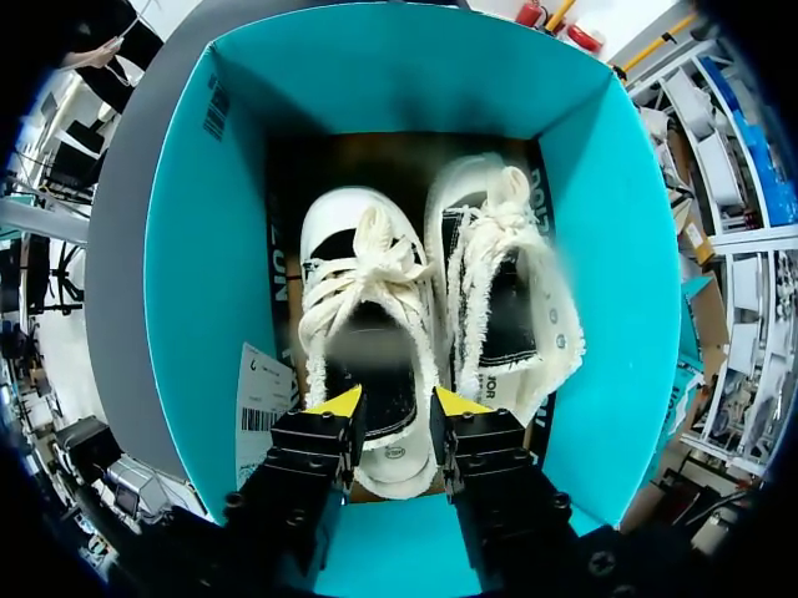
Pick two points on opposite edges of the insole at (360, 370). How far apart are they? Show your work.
Physical span ~ 4.8 cm
Opposite edges: (325, 371), (413, 369)
Apparent span = sqrt((413 - 325)**2 + (371 - 369)**2) = 88 px
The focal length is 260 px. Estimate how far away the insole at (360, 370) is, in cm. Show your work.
Depth = focal length * physical span / apparent span = 260 * 4.8 / 88 = 14.2 cm
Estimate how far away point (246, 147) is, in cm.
14.0
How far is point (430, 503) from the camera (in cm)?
21.5
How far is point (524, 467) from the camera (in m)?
0.062
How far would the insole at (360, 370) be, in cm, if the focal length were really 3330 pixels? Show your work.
Depth = focal length * physical span / apparent span = 3330 * 4.8 / 88 = 181.6 cm
